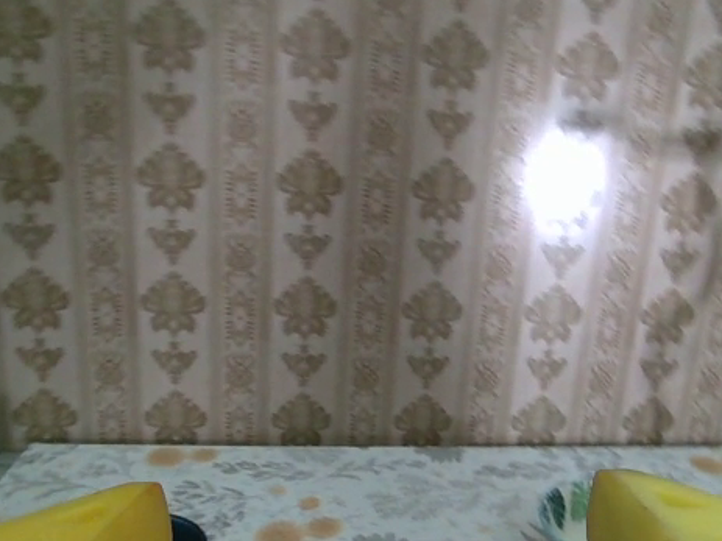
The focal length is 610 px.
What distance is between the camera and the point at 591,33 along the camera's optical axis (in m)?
0.623

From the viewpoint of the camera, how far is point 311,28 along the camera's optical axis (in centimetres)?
60.0

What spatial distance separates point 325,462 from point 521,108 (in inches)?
17.00

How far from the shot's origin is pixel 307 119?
0.620 meters

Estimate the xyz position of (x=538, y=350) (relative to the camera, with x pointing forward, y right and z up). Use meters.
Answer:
(0.703, 0.207, -0.093)

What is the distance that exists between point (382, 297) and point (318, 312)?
73 millimetres

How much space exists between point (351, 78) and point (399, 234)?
0.552ft

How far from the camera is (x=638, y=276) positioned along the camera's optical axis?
2.272 ft

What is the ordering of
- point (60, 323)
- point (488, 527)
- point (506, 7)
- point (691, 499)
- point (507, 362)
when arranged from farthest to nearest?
point (507, 362), point (60, 323), point (506, 7), point (488, 527), point (691, 499)

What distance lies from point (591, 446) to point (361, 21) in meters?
0.548

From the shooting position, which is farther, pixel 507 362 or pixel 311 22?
pixel 507 362

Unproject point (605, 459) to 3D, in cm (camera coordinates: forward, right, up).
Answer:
(69.3, 28.4, -21.9)

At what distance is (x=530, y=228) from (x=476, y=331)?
5.13 inches

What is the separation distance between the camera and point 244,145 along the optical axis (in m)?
0.622

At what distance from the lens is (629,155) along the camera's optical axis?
0.658m

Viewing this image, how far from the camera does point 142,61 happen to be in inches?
23.39

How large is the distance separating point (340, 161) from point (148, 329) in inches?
10.84

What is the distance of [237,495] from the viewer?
59.2cm

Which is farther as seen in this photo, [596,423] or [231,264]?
[596,423]

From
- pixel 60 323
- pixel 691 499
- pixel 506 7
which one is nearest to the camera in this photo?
pixel 691 499

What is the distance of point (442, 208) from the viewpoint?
0.654 meters

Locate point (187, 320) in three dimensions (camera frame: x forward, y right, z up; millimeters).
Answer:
(661, -188, -54)

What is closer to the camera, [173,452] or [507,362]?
[173,452]
